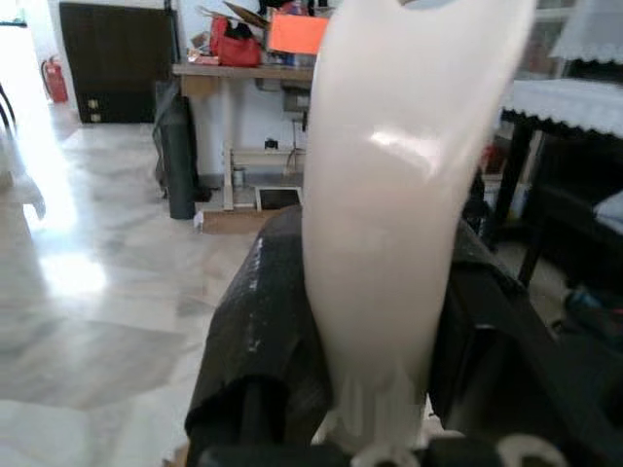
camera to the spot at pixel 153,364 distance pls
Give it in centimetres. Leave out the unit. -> 106.1
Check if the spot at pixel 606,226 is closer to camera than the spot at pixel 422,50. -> No
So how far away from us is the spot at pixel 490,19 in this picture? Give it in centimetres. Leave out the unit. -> 7.5
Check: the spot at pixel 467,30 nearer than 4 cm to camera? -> No
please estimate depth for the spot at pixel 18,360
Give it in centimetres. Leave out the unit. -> 104.0
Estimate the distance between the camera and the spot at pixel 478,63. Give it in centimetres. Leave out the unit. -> 7.8
